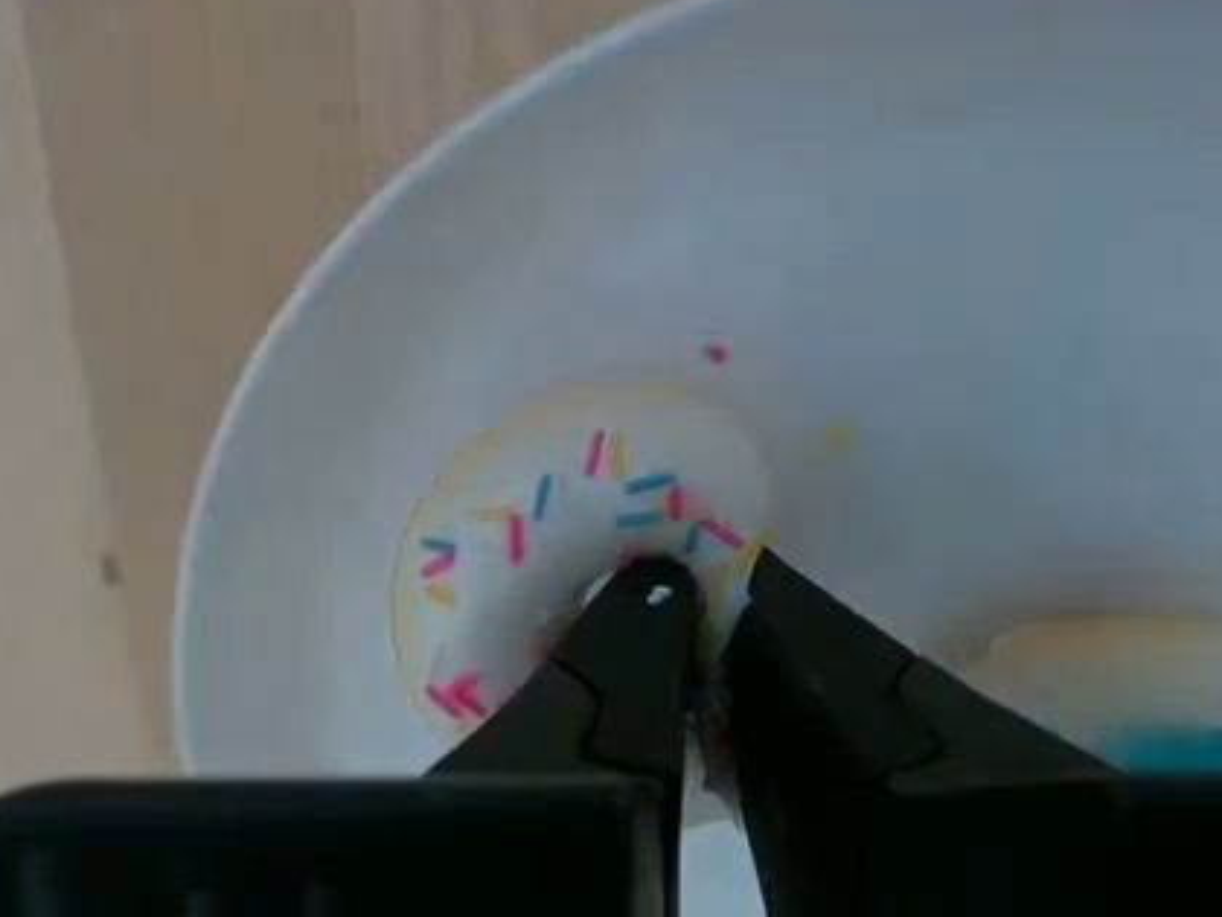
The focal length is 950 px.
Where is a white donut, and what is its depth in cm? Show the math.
Location: (568, 545)
Opposite edges: (395, 604), (766, 484)
Span in pixels = √((766 - 395)² + (604 - 484)²) = 390 px
Physical span ≈ 4.6 cm
Distance = focal length × physical span / span in pixels = 950 × 4.6 / 390 = 11.2 cm
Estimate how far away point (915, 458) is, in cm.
10.9
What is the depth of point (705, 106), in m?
0.100
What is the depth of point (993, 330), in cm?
10.3
